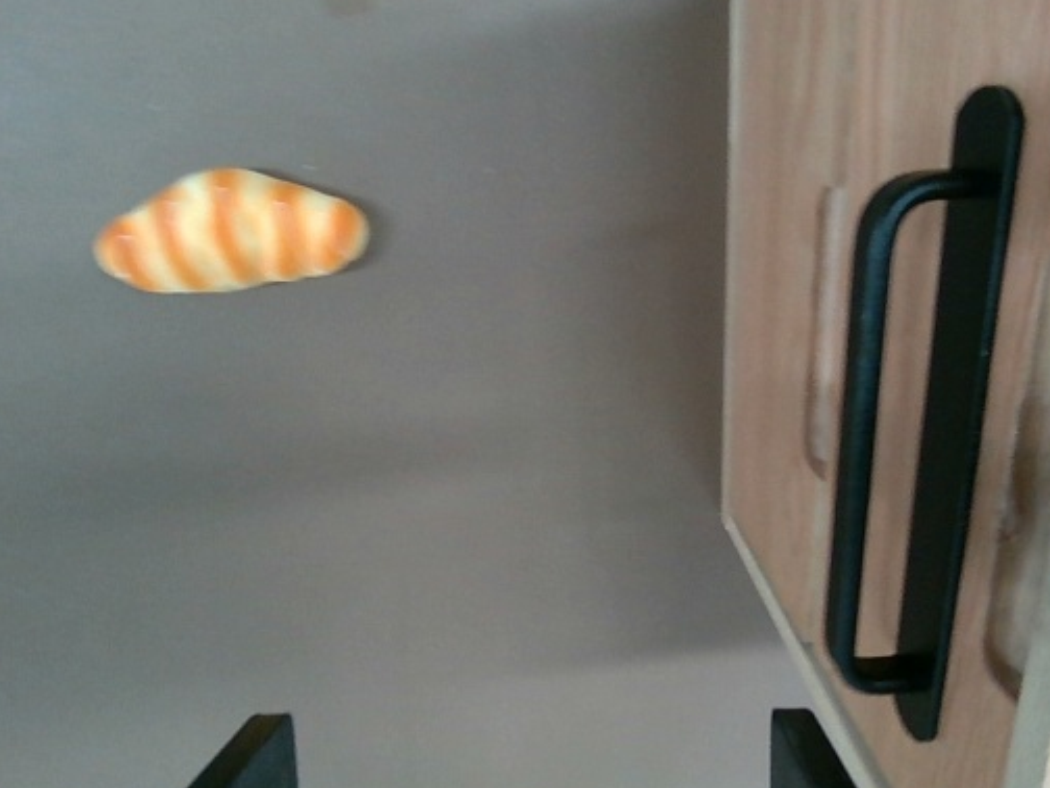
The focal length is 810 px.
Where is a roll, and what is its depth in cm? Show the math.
Position in the image: (230, 234)
Endpoints: (95, 246), (364, 212)
Apparent span = √((364 - 95)² + (246 - 212)²) = 271 px
Physical span ≈ 13.9 cm
Depth = focal length · physical span / apparent span = 810 · 13.9 / 271 = 41.5 cm
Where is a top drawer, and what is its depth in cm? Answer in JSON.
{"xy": [780, 332], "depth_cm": 39.6}
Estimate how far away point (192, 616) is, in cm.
53.3
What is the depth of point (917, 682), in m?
0.27
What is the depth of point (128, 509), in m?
0.50
